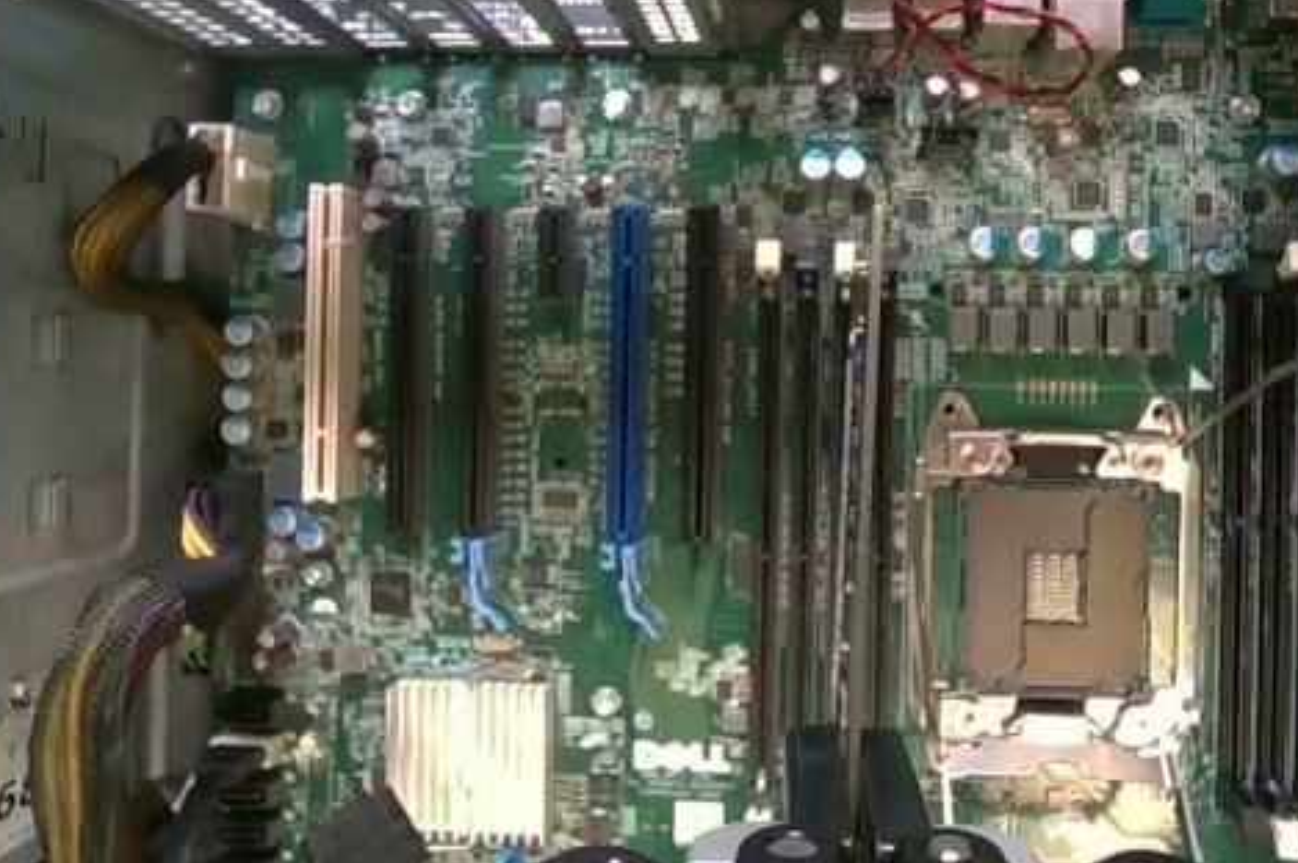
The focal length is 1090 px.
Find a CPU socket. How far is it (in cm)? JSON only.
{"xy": [1053, 573], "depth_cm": 29.4}
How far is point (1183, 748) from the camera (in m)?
0.291
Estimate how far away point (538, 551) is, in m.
0.304
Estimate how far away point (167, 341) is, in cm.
29.1
